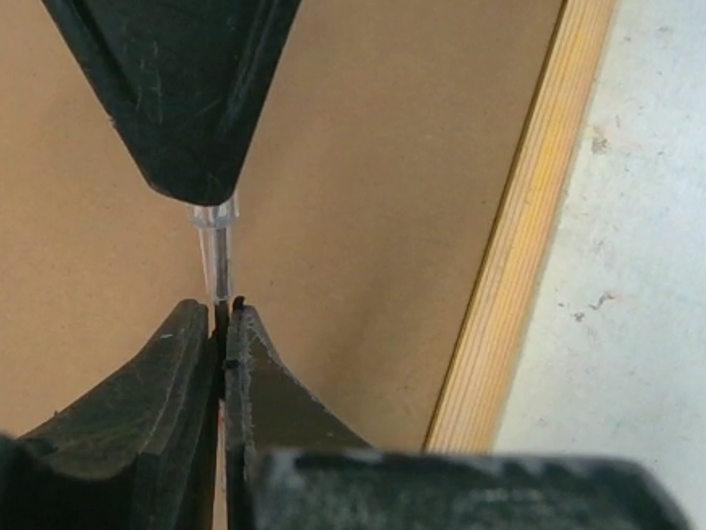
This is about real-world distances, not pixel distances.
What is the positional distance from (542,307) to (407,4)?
0.125m

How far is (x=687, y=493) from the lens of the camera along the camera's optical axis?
0.701 feet

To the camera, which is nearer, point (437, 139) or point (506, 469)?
point (506, 469)

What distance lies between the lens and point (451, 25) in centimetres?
26.6

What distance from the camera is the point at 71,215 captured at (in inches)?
9.45

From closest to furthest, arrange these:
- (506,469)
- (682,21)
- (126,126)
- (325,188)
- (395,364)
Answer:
(506,469) < (126,126) < (395,364) < (325,188) < (682,21)

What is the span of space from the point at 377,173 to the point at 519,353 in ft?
0.244

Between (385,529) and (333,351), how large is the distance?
19.1 centimetres

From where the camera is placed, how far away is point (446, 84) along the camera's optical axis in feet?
0.841

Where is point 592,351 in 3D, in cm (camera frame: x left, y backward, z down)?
(-7.2, -22.9, 2.6)

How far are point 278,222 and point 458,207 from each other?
0.196ft

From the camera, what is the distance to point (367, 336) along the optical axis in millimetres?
223

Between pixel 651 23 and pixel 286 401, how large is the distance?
0.243 metres

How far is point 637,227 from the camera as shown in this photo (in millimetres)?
244

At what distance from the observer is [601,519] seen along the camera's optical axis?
3.4 cm

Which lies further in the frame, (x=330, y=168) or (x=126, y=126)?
(x=330, y=168)

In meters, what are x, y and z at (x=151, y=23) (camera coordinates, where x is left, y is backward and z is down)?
(0.028, -0.092, -0.033)

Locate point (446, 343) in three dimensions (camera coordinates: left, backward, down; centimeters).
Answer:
(-2.8, -22.2, 2.4)

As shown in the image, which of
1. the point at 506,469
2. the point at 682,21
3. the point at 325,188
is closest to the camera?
the point at 506,469

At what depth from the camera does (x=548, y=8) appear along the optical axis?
10.49 inches

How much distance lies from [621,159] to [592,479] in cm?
23.7

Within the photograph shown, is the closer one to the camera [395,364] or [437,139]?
[395,364]

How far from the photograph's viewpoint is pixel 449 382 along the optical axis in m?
0.215
